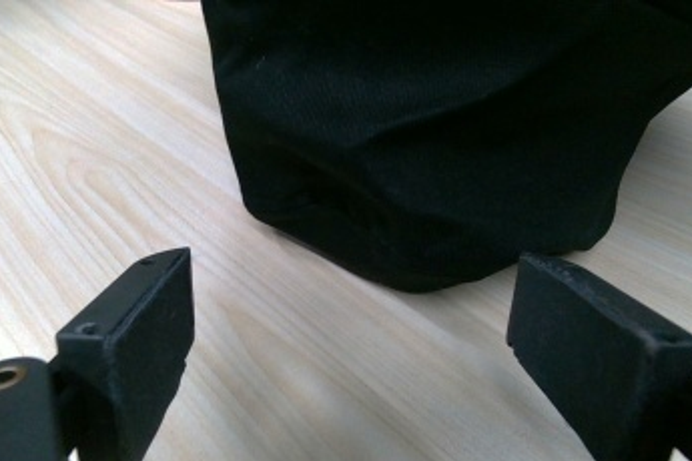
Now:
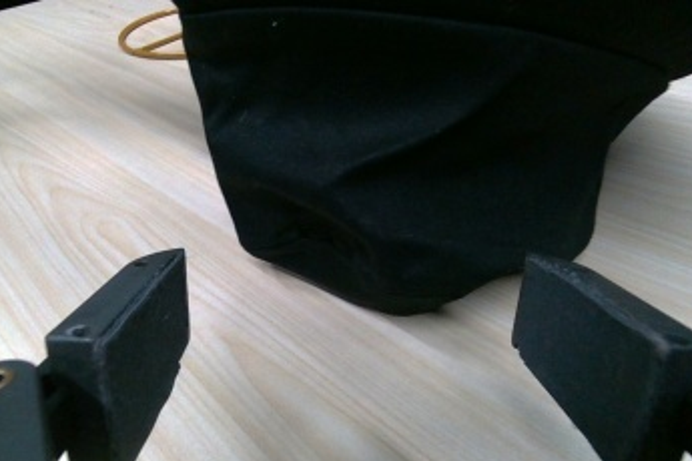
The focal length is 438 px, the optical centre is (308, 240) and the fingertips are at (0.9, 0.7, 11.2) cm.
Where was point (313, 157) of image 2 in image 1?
[340, 115]
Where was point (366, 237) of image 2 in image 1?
[391, 208]
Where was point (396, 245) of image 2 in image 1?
[420, 219]
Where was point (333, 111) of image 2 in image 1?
[367, 64]
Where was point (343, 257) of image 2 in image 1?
[359, 228]
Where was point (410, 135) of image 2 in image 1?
[452, 98]
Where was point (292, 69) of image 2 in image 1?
[323, 11]
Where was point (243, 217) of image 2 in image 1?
[250, 177]
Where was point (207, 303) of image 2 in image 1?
[204, 267]
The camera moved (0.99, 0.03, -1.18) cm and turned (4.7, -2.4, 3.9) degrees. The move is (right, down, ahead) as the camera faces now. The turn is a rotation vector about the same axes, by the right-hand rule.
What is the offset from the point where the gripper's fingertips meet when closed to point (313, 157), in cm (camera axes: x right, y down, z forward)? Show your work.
Match in image 1: (340, 115)
Lens distortion: small
Without the rotation = (340, 115) rotated by (-4.7, 2.4, -3.9) degrees = (350, 150)
Parallax in x = 350 - 313 = 37 px
Pixels from centre = 350 - 308 = 42 px
Depth = (focal length * move right - pixels from centre * move ahead) / parallax = (438 * 0.99 - 42 * (-1.18)) / 37 = (433.62 - (-49.56)) / 37 = 483.18 / 37 = 13.1 cm
Right of the camera = (x - centre x) * depth / focal length = (313 - 308) * 13.1 / 438 = 0.1 cm
Down from the camera = (y - centre y) * depth / focal length = (157 - 240) * 13.1 / 438 = -2.5 cm
From the fingertips = (right, down, depth) - fingertips = (0.1, -2.5, 13.1) - (0.9, 0.7, 11.2) = (-0.8, -3.2, 1.9) cm
Is that point where the fingertips would close? no
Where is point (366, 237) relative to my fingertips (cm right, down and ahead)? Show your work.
Match in image 1: (391, 208)
Lens distortion: small
Without the rotation = (391, 208) rotated by (-4.7, 2.4, -3.9) degrees = (409, 238)
Parallax in x = 409 - 366 = 43 px
Pixels from centre = 409 - 308 = 101 px
Depth = (focal length * move right - pixels from centre * move ahead) / parallax = (438 * 0.99 - 101 * (-1.18)) / 43 = (433.62 - (-119.18)) / 43 = 552.8 / 43 = 12.9 cm
Right of the camera = (x - centre x) * depth / focal length = (366 - 308) * 12.9 / 438 = 1.7 cm
Down from the camera = (y - centre y) * depth / focal length = (237 - 240) * 12.9 / 438 = -0.1 cm
From the fingertips = (right, down, depth) - fingertips = (1.7, -0.1, 12.9) - (0.9, 0.7, 11.2) = (0.8, -0.8, 1.7) cm
Is that point where the fingertips would close? no
